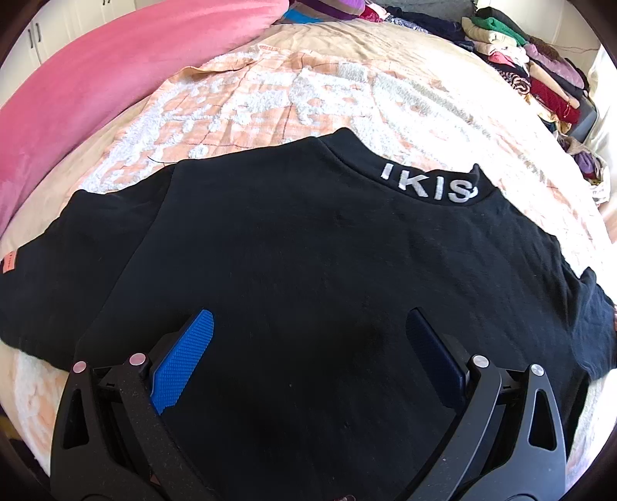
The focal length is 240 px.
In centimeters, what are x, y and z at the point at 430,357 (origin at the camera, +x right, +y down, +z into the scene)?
(5.1, 4.7, 8.2)

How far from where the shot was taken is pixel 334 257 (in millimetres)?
127

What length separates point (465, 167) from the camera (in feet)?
0.661

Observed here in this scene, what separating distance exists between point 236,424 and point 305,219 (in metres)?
0.117

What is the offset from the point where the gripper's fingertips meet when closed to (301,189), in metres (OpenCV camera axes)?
(-0.004, -0.070, 0.014)

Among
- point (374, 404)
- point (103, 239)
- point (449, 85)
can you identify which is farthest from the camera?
point (449, 85)

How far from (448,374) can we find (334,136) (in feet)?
0.539

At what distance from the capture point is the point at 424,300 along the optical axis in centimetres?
11.8

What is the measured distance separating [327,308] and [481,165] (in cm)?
24.4

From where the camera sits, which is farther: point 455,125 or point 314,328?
point 455,125

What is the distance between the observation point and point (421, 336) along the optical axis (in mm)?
92

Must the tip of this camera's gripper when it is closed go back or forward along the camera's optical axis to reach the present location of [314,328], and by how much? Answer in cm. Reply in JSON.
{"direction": "back", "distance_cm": 2.0}

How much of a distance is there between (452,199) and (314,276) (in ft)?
0.388

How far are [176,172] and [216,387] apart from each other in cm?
14.0

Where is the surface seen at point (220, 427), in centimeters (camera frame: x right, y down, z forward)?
(-4.3, 8.9, 8.5)

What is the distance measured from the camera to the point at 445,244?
135 mm

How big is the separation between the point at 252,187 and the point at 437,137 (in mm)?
214

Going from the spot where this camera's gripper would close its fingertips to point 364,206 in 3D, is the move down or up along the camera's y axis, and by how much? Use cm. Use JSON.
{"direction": "up", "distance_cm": 5.9}

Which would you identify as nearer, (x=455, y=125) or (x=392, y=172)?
(x=392, y=172)

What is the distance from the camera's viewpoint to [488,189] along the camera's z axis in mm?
160

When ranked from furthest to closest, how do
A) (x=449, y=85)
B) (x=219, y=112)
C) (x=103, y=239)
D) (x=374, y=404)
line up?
(x=449, y=85)
(x=219, y=112)
(x=103, y=239)
(x=374, y=404)

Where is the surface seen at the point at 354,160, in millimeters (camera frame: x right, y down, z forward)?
(32, -59, 156)

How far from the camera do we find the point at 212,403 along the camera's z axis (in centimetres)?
9.1

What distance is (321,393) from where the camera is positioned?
0.098 metres

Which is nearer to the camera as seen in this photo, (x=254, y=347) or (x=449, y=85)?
(x=254, y=347)

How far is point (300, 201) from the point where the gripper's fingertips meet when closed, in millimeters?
62

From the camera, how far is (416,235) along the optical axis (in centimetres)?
13.7
